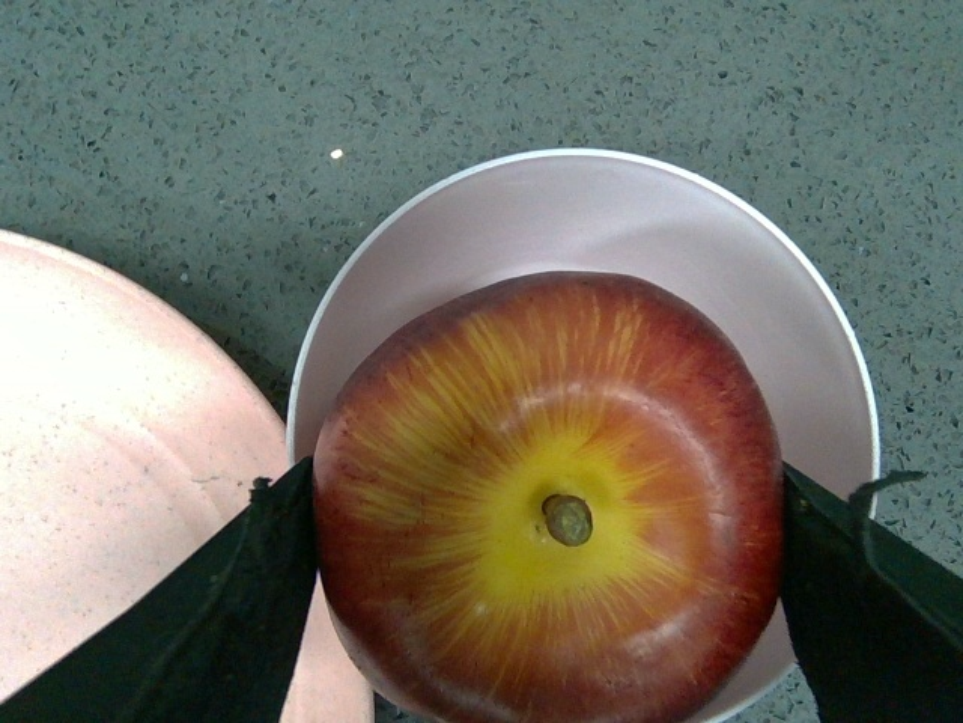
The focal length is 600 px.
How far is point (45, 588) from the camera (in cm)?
14.5
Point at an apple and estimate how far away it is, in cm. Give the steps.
Location: (549, 463)
Edge pixels: (315, 497), (781, 497)
Apparent size = 781 - 315 = 466 px
Physical size ≈ 6.7 cm
Distance = focal length · physical size / apparent size = 600 · 6.7 / 466 = 8.6 cm
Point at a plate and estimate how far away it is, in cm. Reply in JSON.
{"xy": [139, 437], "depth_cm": 14.9}
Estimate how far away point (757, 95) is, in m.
0.189
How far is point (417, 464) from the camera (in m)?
0.081
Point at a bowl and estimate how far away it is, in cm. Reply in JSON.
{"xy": [574, 210], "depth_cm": 14.0}
